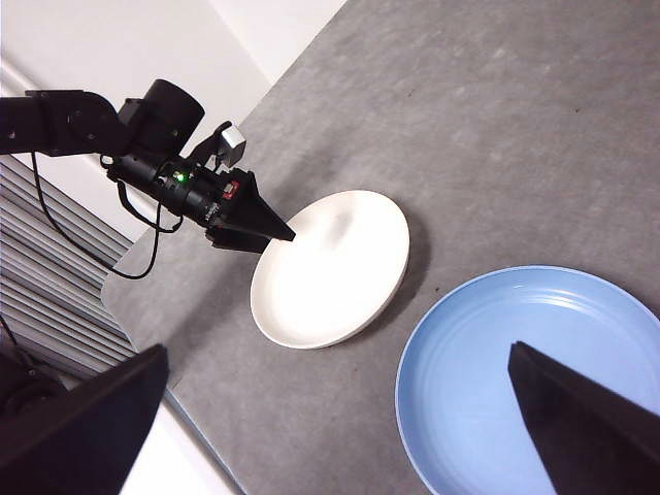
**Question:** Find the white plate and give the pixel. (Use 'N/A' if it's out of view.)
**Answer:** [330, 268]

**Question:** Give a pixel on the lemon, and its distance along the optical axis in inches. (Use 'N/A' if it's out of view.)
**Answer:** N/A

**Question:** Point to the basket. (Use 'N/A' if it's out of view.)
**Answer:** N/A

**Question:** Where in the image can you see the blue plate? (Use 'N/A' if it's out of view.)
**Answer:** [476, 376]

